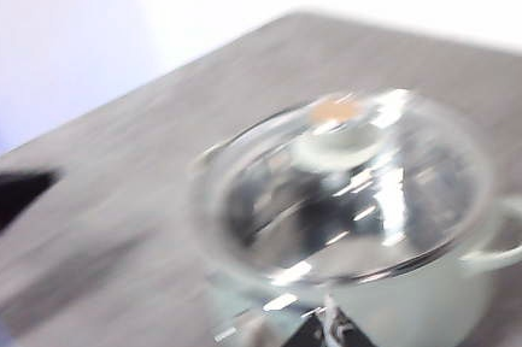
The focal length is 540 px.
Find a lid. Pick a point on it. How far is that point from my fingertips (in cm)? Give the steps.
Where the fingertips would meet: pixel (328, 323), depth ≈ 13.4 cm
Lid: pixel (350, 187), depth ≈ 51.0 cm
Ahead = object depth − fingertip depth = 51.0 − 13.4 = 37.6 cm
Right of the fingertips ≈ 2.0 cm
Down from the fingertips ≈ -5.6 cm
Distance = √(ahead² + right² + down²) = √(37.6² + 2.0² + (-5.6)²) = 38.1 cm
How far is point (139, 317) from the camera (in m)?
0.530
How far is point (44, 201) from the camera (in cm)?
70.3
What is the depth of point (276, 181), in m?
0.486
